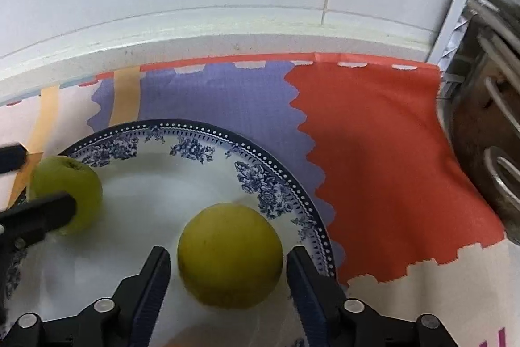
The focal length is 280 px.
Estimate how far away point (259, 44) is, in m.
0.217
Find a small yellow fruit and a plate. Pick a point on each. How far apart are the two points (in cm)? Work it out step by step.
Small yellow fruit: at (230, 257), depth ~ 9.6 cm
Plate: at (161, 171), depth ~ 17.8 cm
Offset in the image plane ~ 5.6 cm
Depth offset = 17.8 - 9.6 = 8.2 cm
Total distance = sqrt(offset in the image plane**2 + depth offset**2) = sqrt(5.6**2 + 8.2**2) = 9.9 cm
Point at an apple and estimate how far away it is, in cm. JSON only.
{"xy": [54, 175], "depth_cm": 13.2}
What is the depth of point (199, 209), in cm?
16.4
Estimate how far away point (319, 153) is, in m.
0.190
